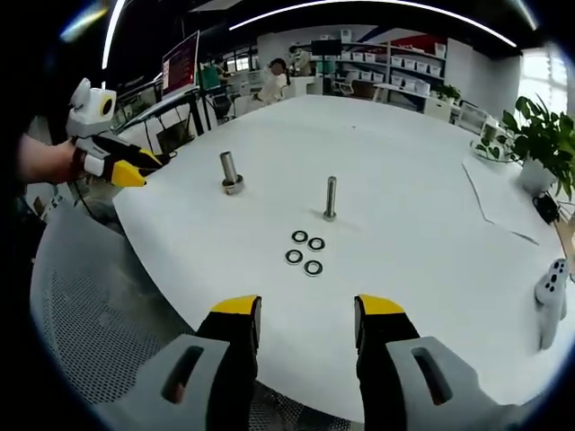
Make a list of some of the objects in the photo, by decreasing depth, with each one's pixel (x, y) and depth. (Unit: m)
white storage bin: [364, 75]; 3.555 m
white storage bin: [422, 87]; 1.934 m
metal bolt: [329, 215]; 0.238 m

